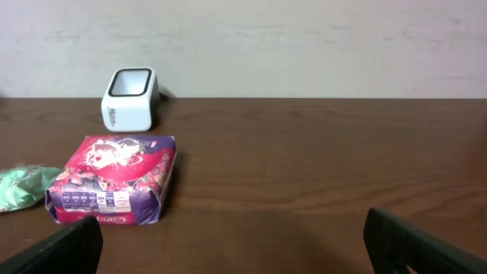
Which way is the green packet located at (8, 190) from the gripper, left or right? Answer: left
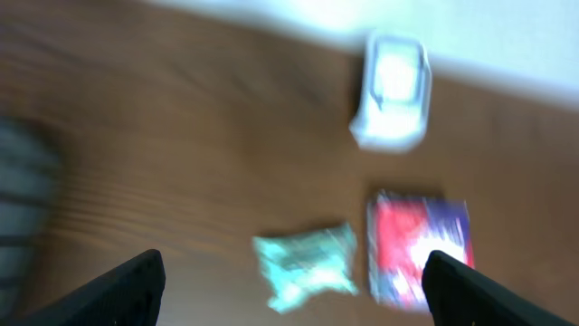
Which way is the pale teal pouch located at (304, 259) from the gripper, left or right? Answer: right
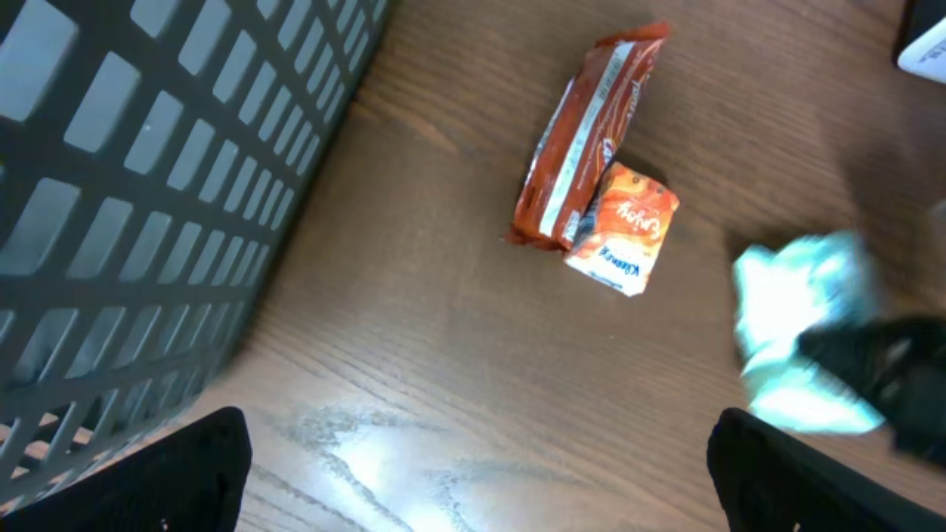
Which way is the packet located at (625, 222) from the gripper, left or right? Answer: right
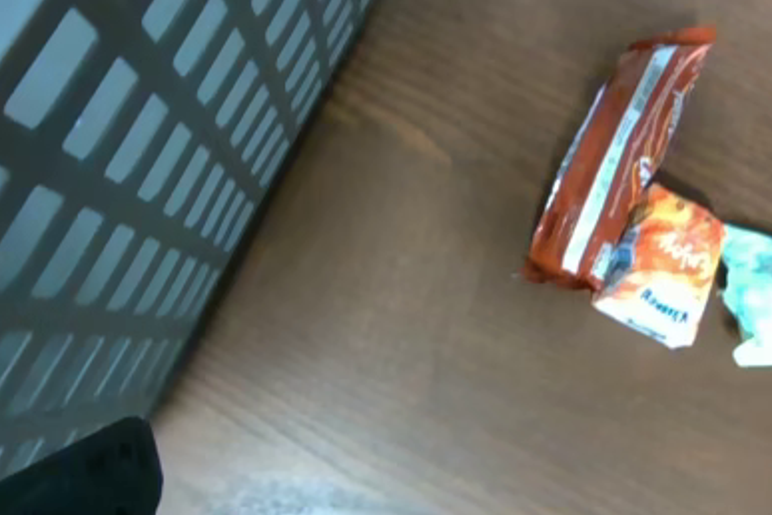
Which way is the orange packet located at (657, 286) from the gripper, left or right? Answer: right
